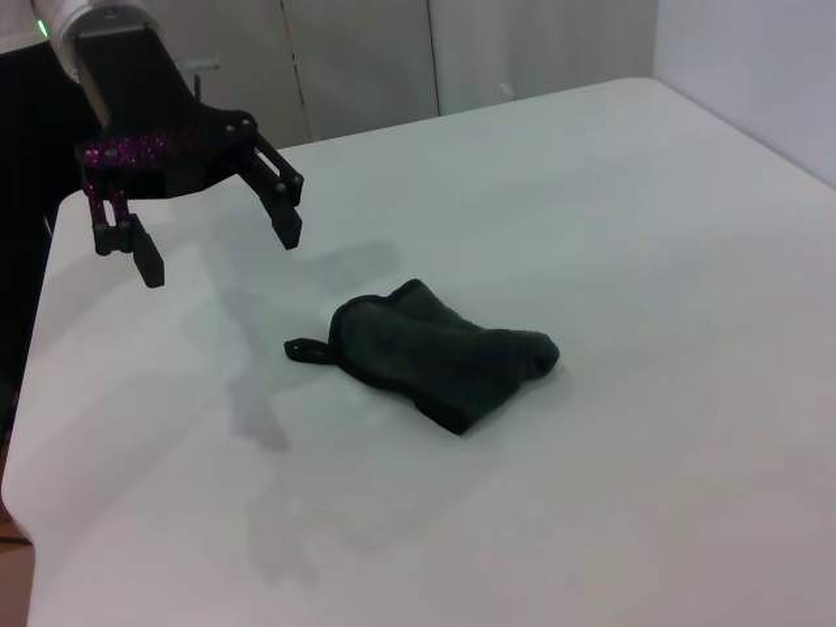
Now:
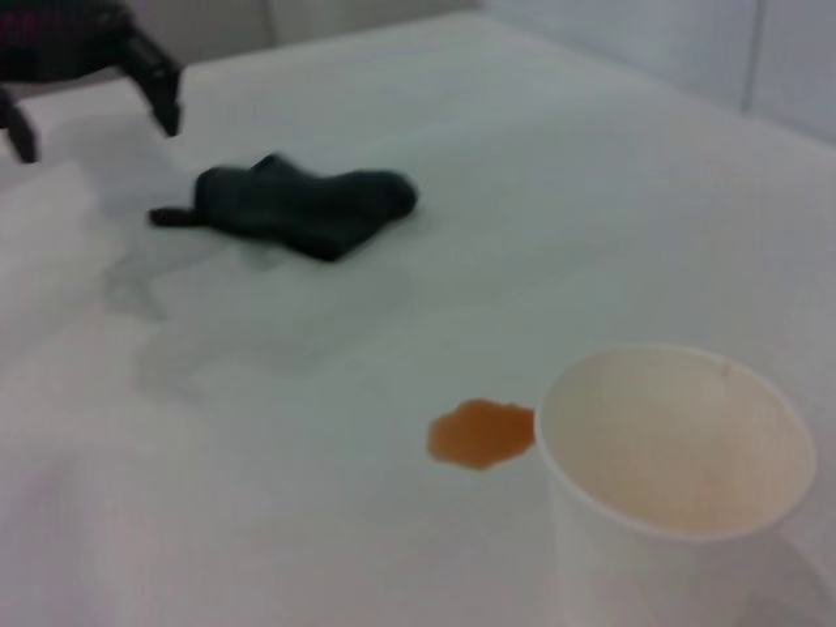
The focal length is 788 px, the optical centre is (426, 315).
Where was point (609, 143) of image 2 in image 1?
[779, 295]
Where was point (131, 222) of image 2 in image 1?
[266, 347]
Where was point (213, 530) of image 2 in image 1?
out of view
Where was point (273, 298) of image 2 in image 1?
[396, 471]
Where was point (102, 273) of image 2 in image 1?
[233, 412]
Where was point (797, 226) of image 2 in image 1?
out of view
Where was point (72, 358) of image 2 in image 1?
[194, 523]
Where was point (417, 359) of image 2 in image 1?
[540, 586]
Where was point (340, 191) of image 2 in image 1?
[475, 356]
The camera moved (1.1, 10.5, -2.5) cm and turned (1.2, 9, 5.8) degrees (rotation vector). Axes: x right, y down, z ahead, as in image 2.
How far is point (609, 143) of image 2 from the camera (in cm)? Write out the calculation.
Same point in image 1: (779, 295)
Lens distortion: small
Corrected for the turn = (779, 295) rotated by (-1.2, -9, -5.8) degrees = (636, 285)
Parallax in y = 285 - 143 = 142 px
Pixels from centre = 285 - 315 = -30 px
Depth = (focal length * move down - pixels from centre * move ahead) / parallax = (788 * 10.5 - (-30) * (-2.5)) / 142 = (8274 - 75) / 142 = 8199 / 142 = 57.7 cm
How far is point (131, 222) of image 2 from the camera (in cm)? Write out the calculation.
Same point in image 1: (266, 347)
Lens distortion: small
Corrected for the turn = (266, 347) rotated by (-1.2, -9, -5.8) degrees = (137, 389)
Parallax in y = 389 - 222 = 167 px
Pixels from centre = 389 - 315 = 74 px
Depth = (focal length * move down - pixels from centre * move ahead) / parallax = (788 * 10.5 - 74 * (-2.5)) / 167 = (8274 - (-185)) / 167 = 8459 / 167 = 50.7 cm
